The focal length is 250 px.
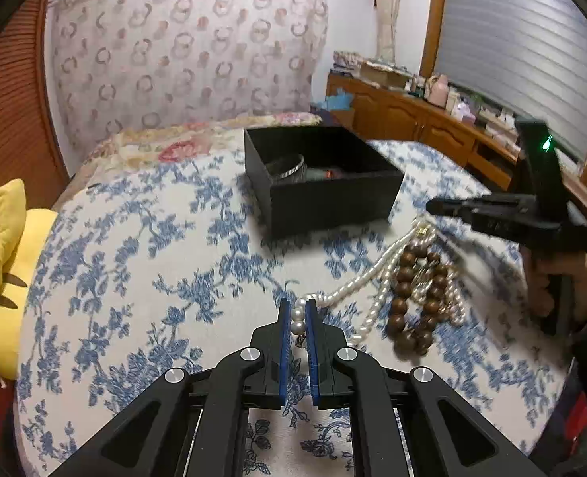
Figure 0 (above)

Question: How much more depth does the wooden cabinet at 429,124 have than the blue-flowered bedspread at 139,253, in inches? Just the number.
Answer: 40.6

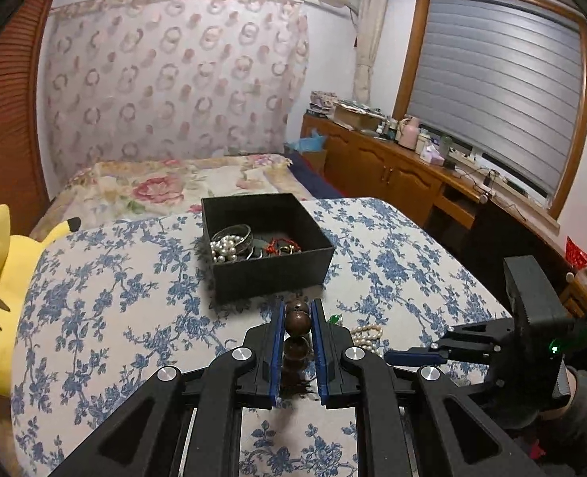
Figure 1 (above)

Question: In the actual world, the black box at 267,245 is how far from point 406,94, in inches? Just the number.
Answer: 81.5

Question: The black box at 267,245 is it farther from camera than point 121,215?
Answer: Nope.

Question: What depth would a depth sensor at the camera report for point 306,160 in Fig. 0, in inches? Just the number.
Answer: 11.8

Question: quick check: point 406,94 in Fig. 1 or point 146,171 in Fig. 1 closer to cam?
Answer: point 146,171 in Fig. 1

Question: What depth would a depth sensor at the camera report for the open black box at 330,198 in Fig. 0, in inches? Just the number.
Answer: 7.8

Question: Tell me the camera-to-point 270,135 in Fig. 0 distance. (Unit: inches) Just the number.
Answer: 10.5

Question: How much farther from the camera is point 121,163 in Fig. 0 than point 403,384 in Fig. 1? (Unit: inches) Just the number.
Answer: 30.8

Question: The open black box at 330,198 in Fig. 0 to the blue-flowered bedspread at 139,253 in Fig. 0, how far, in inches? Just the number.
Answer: 6.9

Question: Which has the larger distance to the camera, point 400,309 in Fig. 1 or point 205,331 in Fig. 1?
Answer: point 400,309 in Fig. 1

